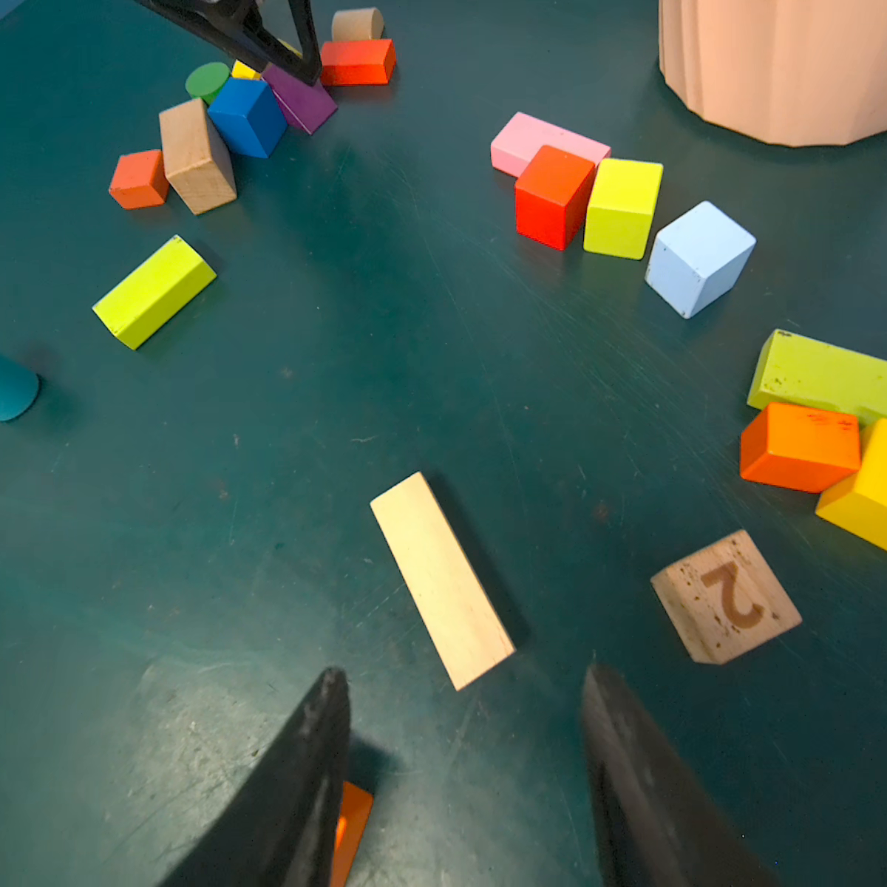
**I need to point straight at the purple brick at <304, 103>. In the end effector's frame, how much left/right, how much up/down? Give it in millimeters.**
102 millimeters left; 114 millimeters up

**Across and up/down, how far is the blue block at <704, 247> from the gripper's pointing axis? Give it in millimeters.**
107 millimeters right; 52 millimeters up

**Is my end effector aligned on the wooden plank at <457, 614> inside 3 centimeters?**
no

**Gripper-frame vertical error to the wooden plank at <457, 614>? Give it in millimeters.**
58 millimeters down

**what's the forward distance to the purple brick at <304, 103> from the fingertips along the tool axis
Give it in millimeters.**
313 millimeters

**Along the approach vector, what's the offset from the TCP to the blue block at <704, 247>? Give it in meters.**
0.165 meters

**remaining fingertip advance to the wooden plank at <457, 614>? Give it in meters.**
0.074 meters

